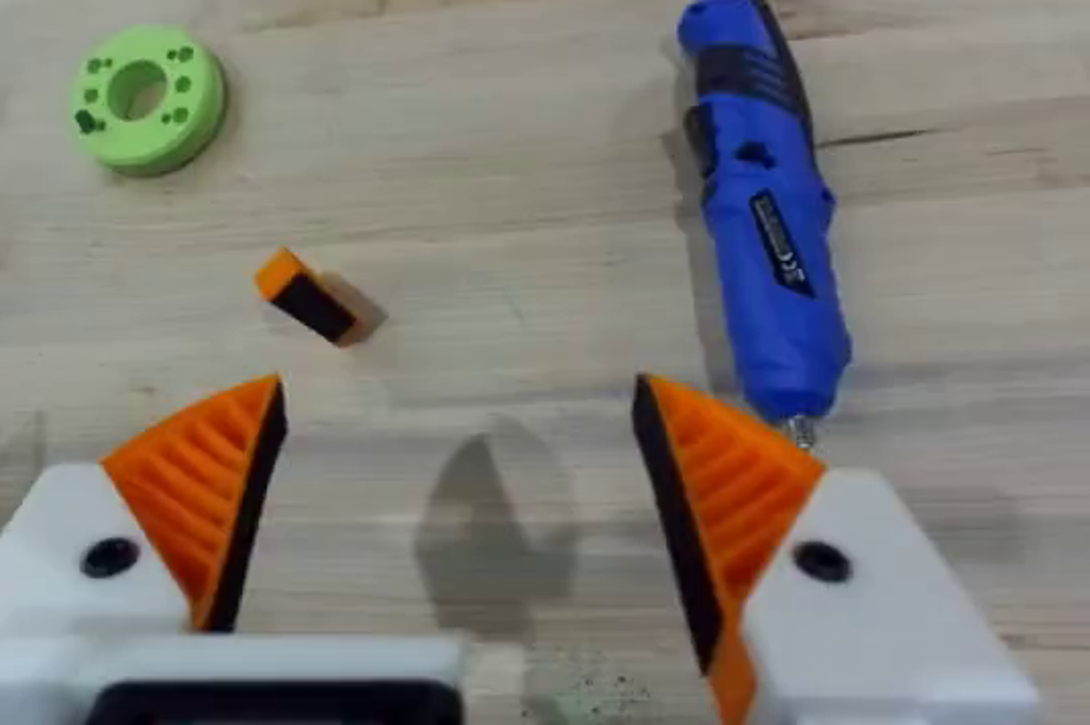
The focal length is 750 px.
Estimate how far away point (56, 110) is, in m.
0.452
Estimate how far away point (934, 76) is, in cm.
36.1
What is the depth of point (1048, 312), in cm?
33.0
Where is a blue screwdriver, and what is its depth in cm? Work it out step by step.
Location: (769, 196)
Endpoints: (707, 229), (831, 205)
Size in pixels = sqrt((831 - 707)^2 + (229 - 205)^2) = 126 px
Real size ≈ 5.3 cm
Distance from the camera = focal length * real size / size in pixels = 750 * 5.3 / 126 = 31.5 cm
